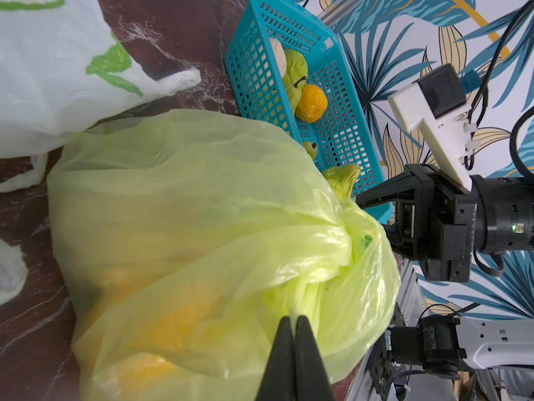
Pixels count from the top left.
The gripper needs to line up with the white lemon-print plastic bag at [34, 71]; what side-to-side move does that take in meters? Roughly is fine.
Answer:
0.14 meters left
How far do you have to raise or lower the gripper, in its own frame, to point straight at the white lemon-print plastic bag at [34, 71] in meters? Roughly is fine.
Answer:
0.08 meters up
remaining TCP advance to the white lemon-print plastic bag at [34, 71] in meters? Roughly is fine.
Answer:
0.08 meters
